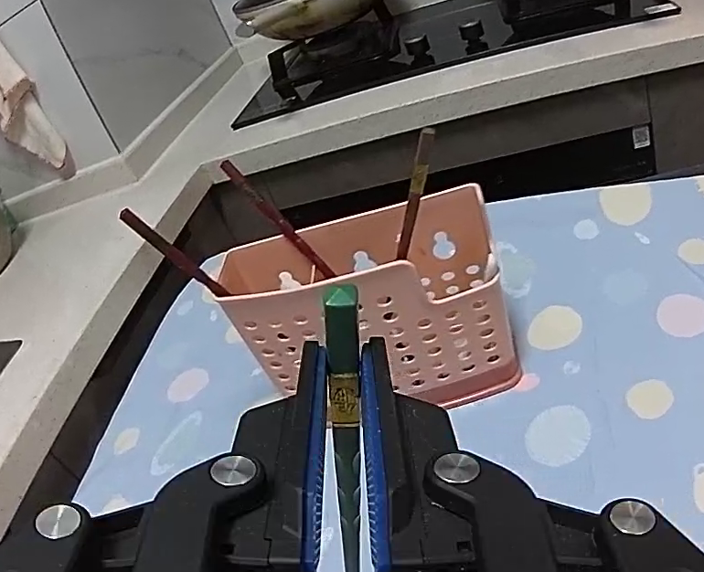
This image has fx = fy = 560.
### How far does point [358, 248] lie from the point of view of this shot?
15.9 in

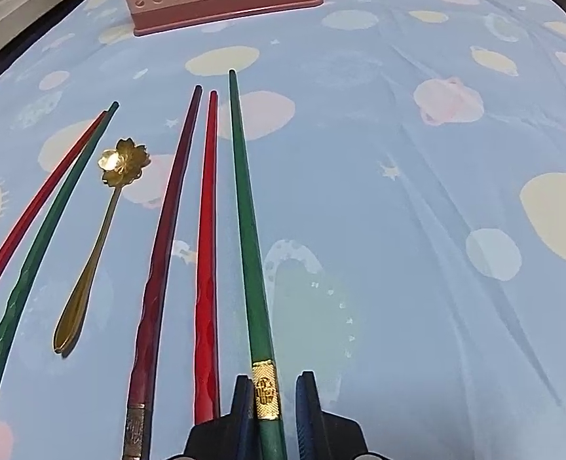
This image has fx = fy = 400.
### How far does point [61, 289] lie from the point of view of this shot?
6.2 in

